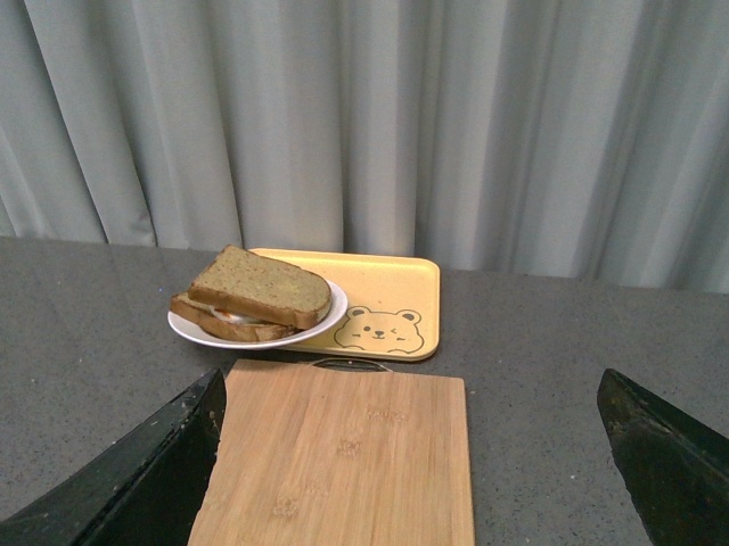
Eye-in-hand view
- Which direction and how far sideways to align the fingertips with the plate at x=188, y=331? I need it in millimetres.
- Probably 196 millimetres left.
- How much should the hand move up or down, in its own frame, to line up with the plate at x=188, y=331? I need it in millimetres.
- Shift 219 millimetres down.
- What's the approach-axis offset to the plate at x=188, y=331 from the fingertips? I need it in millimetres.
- Approx. 310 millimetres.
